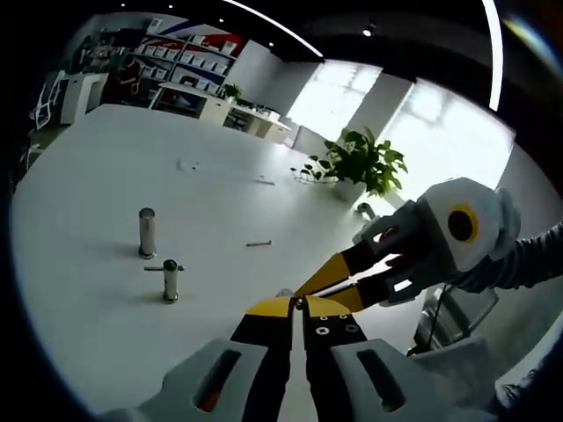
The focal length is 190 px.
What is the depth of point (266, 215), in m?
0.405
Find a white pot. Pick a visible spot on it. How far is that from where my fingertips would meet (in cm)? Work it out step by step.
Where the fingertips would meet: at (299, 302), depth ≈ 11.6 cm
White pot: at (345, 189), depth ≈ 82.9 cm
Ahead = object depth - fingertip depth = 82.9 - 11.6 = 71.3 cm
Right of the fingertips ≈ 23.1 cm
Down from the fingertips ≈ -17.6 cm
Distance = √(ahead² + right² + down²) = √(71.3² + 23.1² + (-17.6)²) = 77.0 cm
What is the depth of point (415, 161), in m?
2.117
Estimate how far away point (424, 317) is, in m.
0.860
